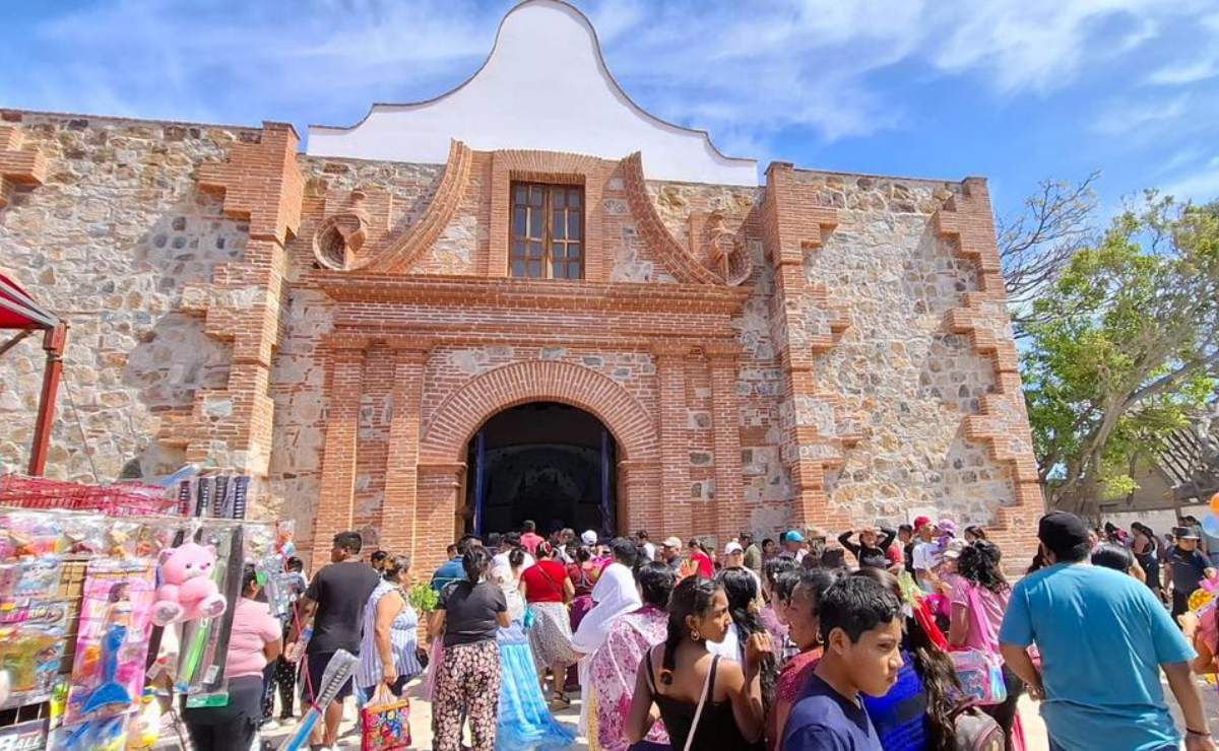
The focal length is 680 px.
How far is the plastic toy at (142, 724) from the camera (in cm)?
332.6
